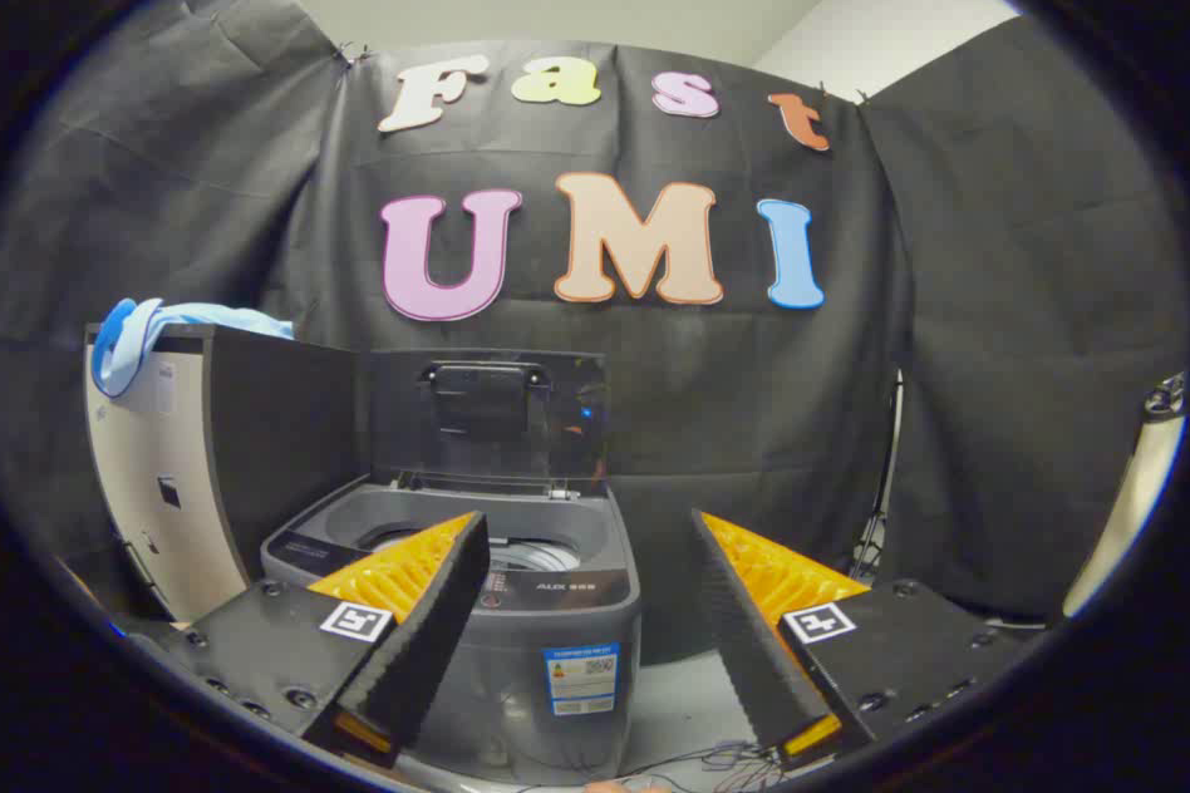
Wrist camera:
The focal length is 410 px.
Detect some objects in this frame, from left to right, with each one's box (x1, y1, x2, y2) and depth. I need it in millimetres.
1. gray washing machine: [261, 350, 640, 785], 537 mm
2. orange letter: [379, 55, 488, 133], 756 mm
3. purple letter: [380, 189, 522, 321], 735 mm
4. orange letter: [555, 173, 723, 305], 731 mm
5. purple letter: [651, 72, 719, 118], 822 mm
6. blue letter: [757, 198, 825, 309], 792 mm
7. orange letter: [768, 93, 830, 152], 856 mm

